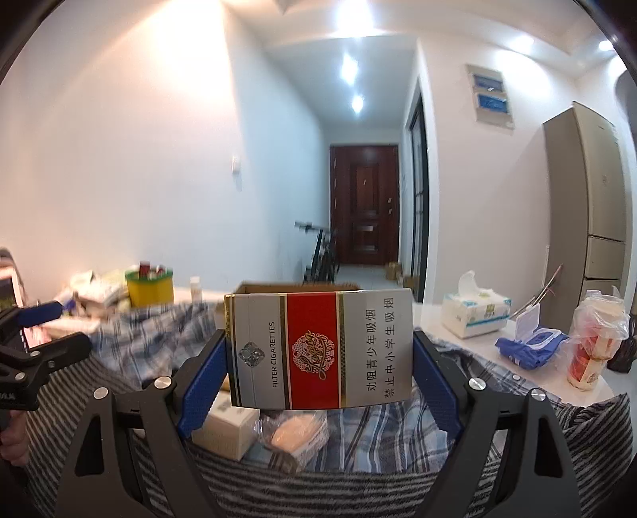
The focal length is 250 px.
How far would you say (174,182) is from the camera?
92.8cm

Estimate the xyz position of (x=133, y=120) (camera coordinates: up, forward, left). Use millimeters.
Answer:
(567, 622, 715)

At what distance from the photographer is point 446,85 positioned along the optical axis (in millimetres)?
1148

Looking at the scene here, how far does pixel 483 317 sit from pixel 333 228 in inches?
154.74

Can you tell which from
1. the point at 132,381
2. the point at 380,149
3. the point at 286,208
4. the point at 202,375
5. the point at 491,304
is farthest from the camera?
the point at 380,149

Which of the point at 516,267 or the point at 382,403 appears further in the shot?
the point at 516,267

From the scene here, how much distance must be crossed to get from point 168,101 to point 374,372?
1242 mm

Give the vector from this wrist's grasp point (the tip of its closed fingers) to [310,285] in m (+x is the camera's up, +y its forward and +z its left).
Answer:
(0.003, 0.289, 0.013)

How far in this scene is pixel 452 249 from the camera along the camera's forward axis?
1389 millimetres

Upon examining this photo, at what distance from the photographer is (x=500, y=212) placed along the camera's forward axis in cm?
124.6

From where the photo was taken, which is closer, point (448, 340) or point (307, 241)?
point (448, 340)

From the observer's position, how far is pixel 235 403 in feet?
0.314

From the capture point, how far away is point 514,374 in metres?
0.250

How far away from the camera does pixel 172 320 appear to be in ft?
1.343

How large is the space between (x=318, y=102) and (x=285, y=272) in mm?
2252

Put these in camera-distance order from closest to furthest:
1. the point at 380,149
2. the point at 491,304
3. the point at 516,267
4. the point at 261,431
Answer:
the point at 261,431
the point at 491,304
the point at 516,267
the point at 380,149

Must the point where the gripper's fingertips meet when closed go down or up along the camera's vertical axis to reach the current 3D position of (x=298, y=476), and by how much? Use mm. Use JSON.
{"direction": "down", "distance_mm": 127}

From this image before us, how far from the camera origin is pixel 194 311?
0.446 m

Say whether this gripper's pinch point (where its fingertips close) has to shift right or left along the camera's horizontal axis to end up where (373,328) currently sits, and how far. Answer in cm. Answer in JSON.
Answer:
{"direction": "right", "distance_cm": 2.3}

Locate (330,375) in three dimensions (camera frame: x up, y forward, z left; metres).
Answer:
(-0.047, 0.098, -0.006)

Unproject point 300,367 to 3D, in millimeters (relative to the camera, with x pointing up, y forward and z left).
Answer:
(-43, 99, 7)

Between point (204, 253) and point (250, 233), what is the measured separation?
19.94 inches

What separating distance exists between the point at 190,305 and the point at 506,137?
6.335 ft

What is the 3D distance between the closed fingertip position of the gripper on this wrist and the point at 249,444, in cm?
14.9

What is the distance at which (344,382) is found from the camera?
0.098 meters

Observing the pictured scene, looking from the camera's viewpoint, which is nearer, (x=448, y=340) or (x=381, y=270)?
(x=448, y=340)

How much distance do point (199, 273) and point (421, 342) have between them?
1243 millimetres
